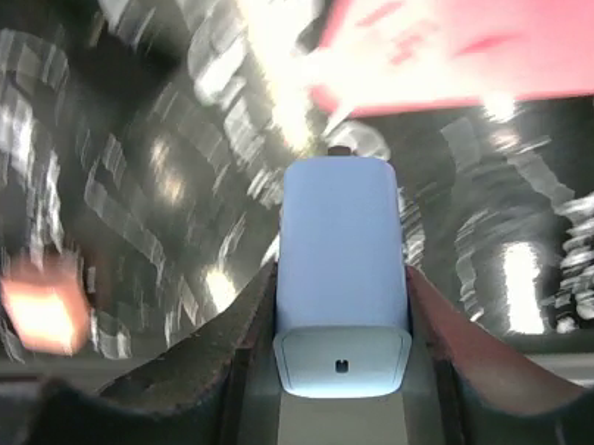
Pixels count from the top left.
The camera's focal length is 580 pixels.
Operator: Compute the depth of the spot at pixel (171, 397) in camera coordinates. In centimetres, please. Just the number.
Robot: 6.9
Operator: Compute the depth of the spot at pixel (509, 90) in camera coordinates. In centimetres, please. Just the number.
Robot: 19.3
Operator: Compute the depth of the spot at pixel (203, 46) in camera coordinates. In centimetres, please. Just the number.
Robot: 26.1
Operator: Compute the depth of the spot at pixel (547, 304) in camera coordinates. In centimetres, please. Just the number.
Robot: 30.4
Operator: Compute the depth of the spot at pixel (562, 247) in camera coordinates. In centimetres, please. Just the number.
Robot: 27.9
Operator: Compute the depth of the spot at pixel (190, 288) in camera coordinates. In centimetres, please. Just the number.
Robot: 36.4
